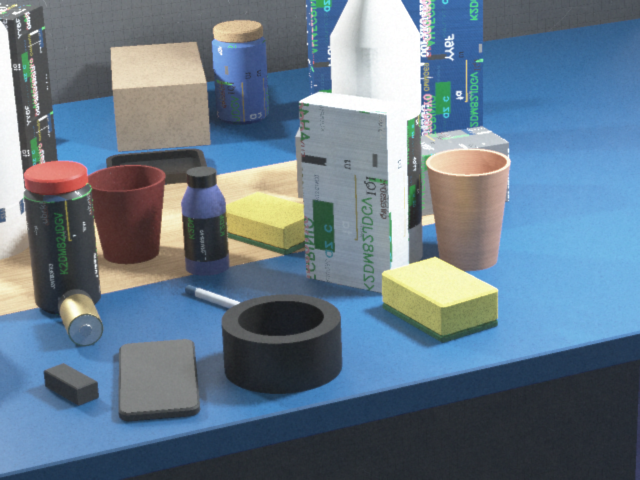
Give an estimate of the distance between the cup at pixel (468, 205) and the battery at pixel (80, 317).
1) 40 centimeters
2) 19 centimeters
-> 1) 40 centimeters
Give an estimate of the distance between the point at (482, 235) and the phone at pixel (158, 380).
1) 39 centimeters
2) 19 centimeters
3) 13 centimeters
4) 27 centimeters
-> 1) 39 centimeters
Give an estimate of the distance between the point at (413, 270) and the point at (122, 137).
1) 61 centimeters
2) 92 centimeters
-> 1) 61 centimeters
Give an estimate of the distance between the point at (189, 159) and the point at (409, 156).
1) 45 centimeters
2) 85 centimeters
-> 1) 45 centimeters
